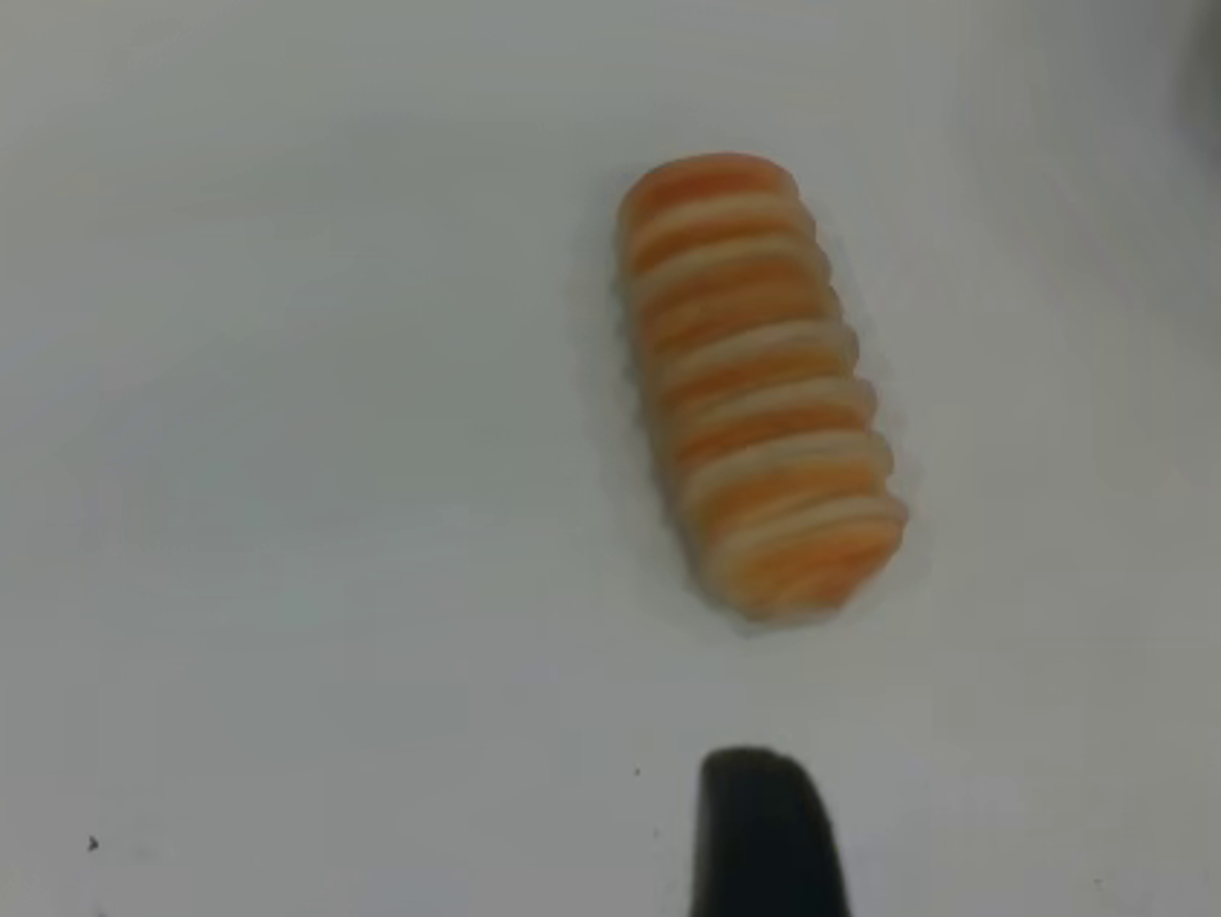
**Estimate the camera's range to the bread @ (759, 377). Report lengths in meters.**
Somewhere near 0.508 meters.

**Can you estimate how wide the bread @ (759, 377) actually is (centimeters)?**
It measures about 6.5 centimeters.

